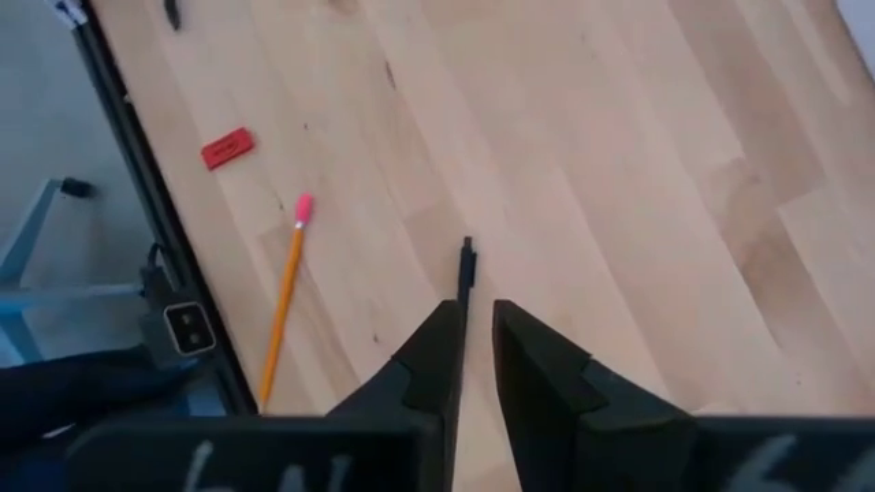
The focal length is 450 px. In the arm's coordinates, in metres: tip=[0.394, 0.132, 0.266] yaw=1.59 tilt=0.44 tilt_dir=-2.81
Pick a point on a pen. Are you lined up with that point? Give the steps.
Pen: pixel (465, 275)
Spot straight below the gripper: (495, 284)
Gap right in the picture ≈ -0.025 m
Gap up in the picture ≈ 0.007 m
Picture right, in the arm's axes = (cos(yaw), sin(yaw)) = (cos(1.59), sin(1.59)) = (-0.019, 1.000)
Picture up, in the arm's axes = (-sin(yaw), cos(yaw)) = (-1.000, -0.019)
Move = gap right · picture right + gap up · picture up = -0.025 · (-0.019, 1.000) + 0.007 · (-1.000, -0.019) = (-0.007, -0.025) m
Target = tip + move = (0.394, 0.132) + (-0.007, -0.025) = (0.387, 0.107) m
Length of the move = √((-0.007)² + (-0.025)²) = 0.026 m
Lined up (within 0.02 m)? 0.026 ≥ 0.02, so no
